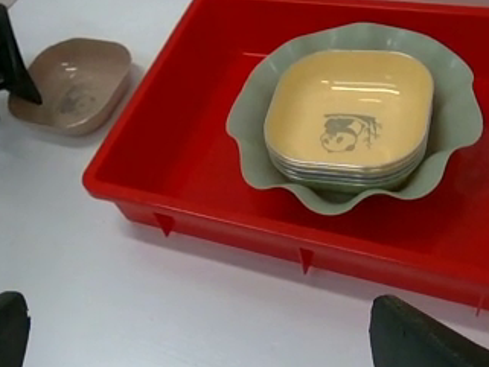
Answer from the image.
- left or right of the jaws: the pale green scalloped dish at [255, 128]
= right
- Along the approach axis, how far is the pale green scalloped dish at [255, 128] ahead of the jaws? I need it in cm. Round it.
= 36
